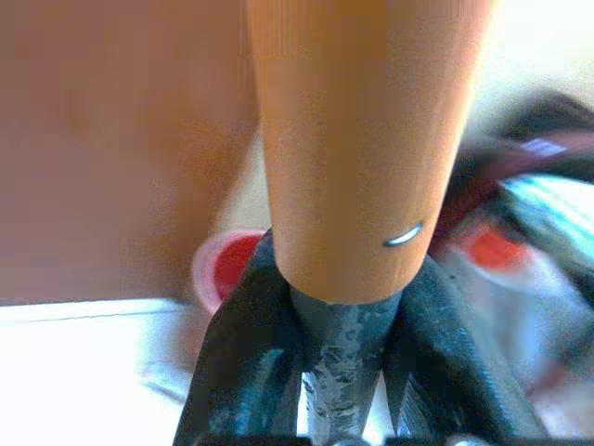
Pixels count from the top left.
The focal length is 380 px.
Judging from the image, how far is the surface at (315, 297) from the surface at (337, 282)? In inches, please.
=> around 0.2 inches
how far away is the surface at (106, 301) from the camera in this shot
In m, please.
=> around 0.892 metres
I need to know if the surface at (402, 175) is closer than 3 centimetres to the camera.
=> no
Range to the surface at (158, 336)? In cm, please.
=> around 88.0 centimetres
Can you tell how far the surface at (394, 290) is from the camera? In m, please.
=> around 0.063 metres
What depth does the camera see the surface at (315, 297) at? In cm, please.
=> around 6.3 centimetres
